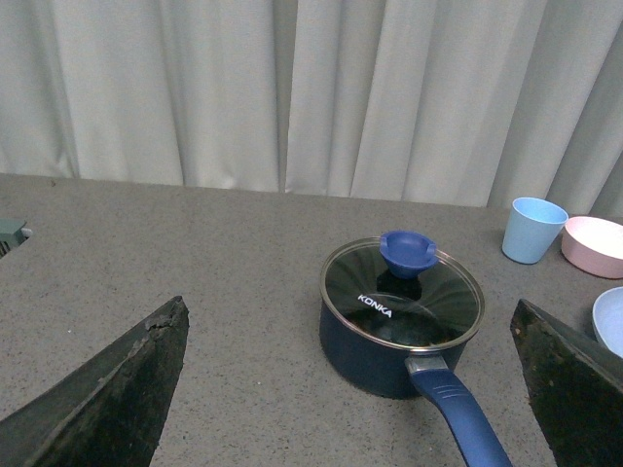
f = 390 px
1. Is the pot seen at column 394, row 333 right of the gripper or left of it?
right
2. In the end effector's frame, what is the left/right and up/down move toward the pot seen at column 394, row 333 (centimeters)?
6.3 right / 17.3 down
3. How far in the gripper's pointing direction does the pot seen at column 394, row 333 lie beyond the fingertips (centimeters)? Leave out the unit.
17.4
